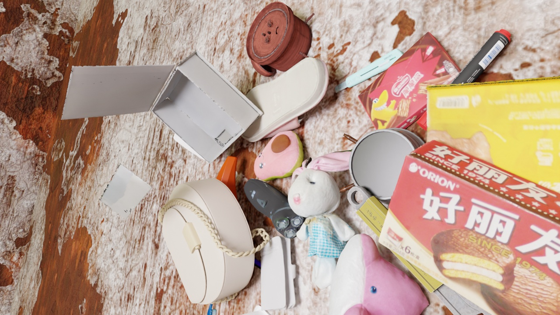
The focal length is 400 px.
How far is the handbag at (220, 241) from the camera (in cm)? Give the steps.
Edge pixels: (189, 181), (235, 294)
True size across the view ≈ 22.0 cm
Size in the image = √((235 - 189)² + (294 - 181)²) = 122 px
Depth = focal length · true size / size in the image = 400 · 22.0 / 122 = 72.1 cm
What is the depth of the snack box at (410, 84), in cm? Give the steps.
Edge pixels: (372, 122), (447, 52)
True size across the view ≈ 14.3 cm
Size in the image = √((447 - 372)² + (122 - 52)²) = 103 px
Depth = focal length · true size / size in the image = 400 · 14.3 / 103 = 55.5 cm
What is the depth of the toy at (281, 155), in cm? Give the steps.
Edge pixels: (280, 132), (280, 178)
True size across the view ≈ 8.2 cm
Size in the image = 178 - 132 = 46 px
Depth = focal length · true size / size in the image = 400 · 8.2 / 46 = 71.3 cm
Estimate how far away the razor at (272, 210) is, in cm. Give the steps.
Edge pixels: (248, 179), (298, 229)
True size across the view ≈ 12.0 cm
Size in the image = √((298 - 248)² + (229 - 179)²) = 71 px
Depth = focal length · true size / size in the image = 400 · 12.0 / 71 = 67.6 cm
